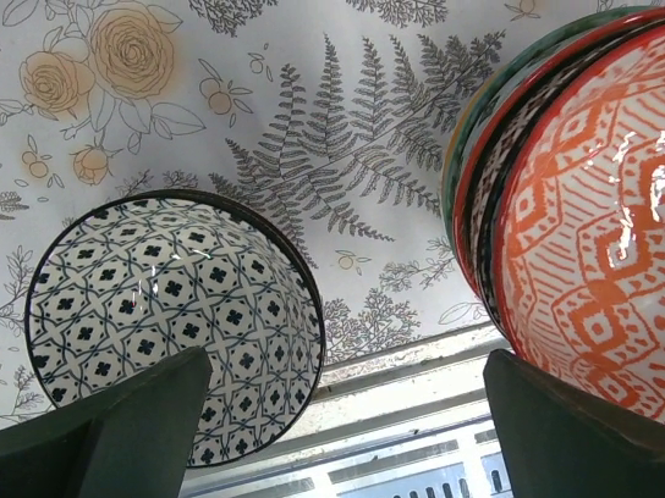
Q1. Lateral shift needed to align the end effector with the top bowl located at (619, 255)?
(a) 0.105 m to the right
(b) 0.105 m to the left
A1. a

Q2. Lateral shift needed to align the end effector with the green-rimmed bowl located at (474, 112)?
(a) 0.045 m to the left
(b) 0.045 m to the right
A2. b

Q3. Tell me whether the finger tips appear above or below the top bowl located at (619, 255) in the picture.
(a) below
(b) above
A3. a

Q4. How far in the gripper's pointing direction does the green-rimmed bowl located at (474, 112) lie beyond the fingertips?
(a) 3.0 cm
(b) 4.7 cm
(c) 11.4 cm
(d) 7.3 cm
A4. d

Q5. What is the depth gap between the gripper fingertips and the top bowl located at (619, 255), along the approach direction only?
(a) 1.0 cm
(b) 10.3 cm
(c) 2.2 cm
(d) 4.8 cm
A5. d

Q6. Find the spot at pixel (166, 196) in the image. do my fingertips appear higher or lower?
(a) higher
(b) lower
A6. b

